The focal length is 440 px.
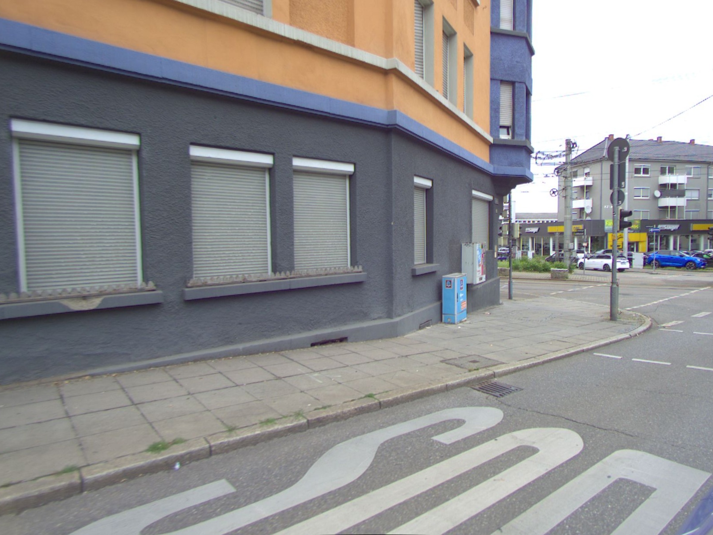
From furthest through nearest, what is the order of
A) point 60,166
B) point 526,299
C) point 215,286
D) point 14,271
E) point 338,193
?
point 526,299 > point 338,193 > point 215,286 > point 60,166 > point 14,271

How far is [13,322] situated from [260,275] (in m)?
2.86

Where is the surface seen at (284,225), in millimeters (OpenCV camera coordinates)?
(-1063, -596, 6572)

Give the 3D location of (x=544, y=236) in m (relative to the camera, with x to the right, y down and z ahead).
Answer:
(29.79, -4.74, 68.68)

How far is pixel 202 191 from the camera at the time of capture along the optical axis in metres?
6.04

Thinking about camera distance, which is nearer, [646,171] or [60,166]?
[60,166]

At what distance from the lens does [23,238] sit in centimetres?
489

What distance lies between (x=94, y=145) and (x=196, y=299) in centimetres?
205

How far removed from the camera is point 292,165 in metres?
6.60

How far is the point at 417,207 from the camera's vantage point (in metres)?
9.25

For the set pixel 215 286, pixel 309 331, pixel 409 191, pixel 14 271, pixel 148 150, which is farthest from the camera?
pixel 409 191

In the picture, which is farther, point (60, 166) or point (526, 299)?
point (526, 299)

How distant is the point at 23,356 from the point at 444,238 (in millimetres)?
7819

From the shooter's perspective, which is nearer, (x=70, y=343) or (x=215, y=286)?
(x=70, y=343)

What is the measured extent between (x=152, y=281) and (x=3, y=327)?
1.44 m

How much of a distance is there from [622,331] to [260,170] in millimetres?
8061

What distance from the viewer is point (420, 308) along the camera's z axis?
891 centimetres

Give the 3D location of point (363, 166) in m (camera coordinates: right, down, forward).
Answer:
(0.12, -1.62, 7.41)

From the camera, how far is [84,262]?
17.3ft

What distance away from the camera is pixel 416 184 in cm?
884

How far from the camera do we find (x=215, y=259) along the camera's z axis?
6168 mm

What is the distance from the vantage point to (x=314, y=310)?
6959mm

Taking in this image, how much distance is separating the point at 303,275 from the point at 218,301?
4.37 ft
